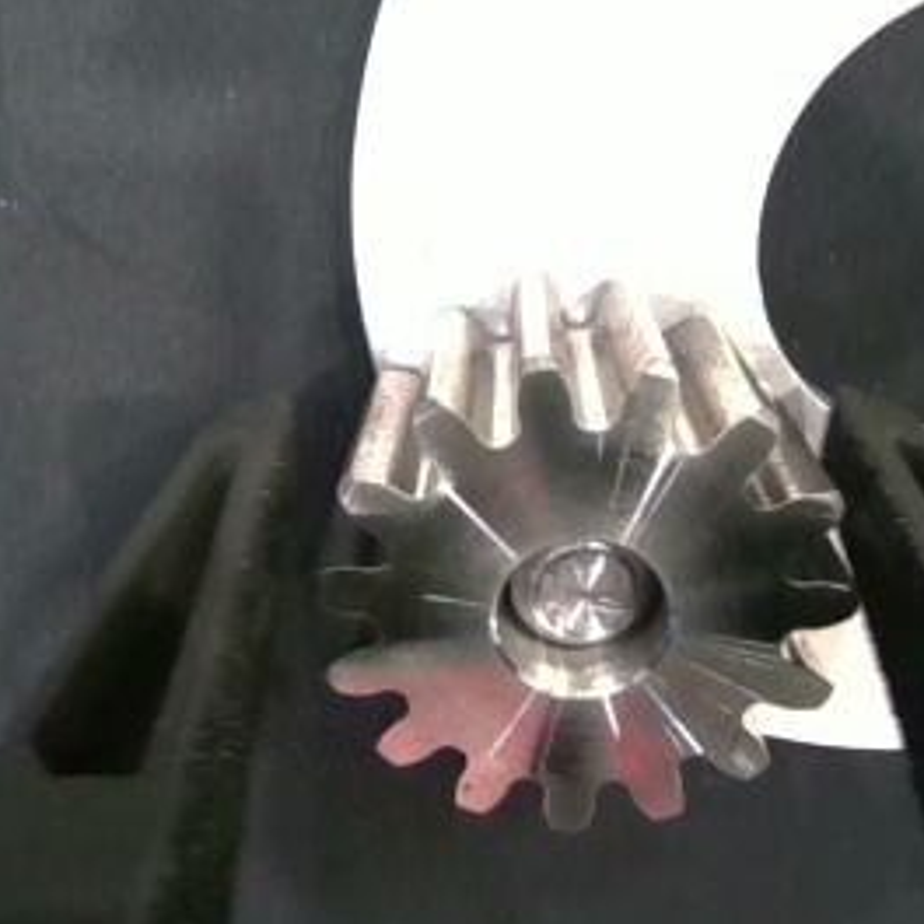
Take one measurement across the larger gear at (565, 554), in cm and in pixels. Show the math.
Actual size ≈ 4.3 cm
Endpoints: (341, 485), (799, 626)
Size in the image = √((799 − 341)² + (626 − 485)²) = 479 px
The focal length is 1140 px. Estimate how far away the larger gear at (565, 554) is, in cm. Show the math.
Distance from the camera = focal length × actual size / size in the image = 1140 × 4.3 / 479 = 10.2 cm
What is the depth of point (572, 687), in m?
0.106
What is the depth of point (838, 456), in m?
0.114
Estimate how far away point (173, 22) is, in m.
0.121
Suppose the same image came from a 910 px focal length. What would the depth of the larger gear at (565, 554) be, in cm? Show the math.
Distance from the camera = focal length × actual size / size in the image = 910 × 4.3 / 479 = 8.2 cm
